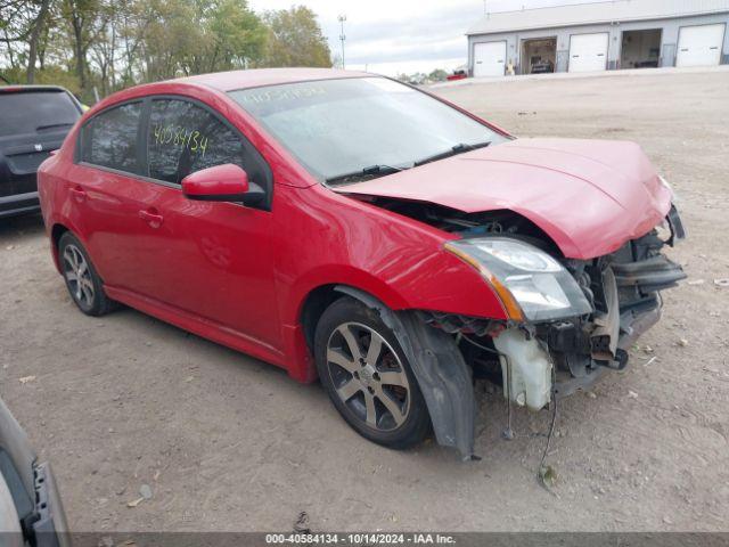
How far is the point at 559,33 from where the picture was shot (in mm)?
53469

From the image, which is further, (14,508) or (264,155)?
(264,155)

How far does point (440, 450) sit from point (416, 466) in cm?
17

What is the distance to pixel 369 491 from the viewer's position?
2.75 metres

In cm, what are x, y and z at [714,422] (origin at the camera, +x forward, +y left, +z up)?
(304, -171, -73)

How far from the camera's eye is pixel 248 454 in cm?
309

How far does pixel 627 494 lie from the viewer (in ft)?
8.58

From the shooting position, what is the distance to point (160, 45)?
4166 centimetres

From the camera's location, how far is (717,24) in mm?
48062

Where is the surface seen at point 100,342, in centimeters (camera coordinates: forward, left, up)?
(452, 191, -50)

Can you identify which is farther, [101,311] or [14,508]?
[101,311]

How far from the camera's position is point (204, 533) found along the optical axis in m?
2.60

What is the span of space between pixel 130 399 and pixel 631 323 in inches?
111

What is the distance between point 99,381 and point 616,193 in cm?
322

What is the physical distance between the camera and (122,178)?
13.5ft

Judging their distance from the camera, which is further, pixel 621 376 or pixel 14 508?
pixel 621 376

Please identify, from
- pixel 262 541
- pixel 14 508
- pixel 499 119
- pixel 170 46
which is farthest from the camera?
pixel 170 46

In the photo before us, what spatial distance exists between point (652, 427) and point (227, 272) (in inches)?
91.2

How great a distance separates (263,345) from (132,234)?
1.29 meters

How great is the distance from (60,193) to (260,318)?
93.2 inches

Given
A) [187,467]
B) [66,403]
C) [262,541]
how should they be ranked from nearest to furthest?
[262,541] → [187,467] → [66,403]

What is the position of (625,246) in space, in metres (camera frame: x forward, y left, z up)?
(3.19, -1.34, 0.14)

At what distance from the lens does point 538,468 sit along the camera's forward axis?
2.81 meters
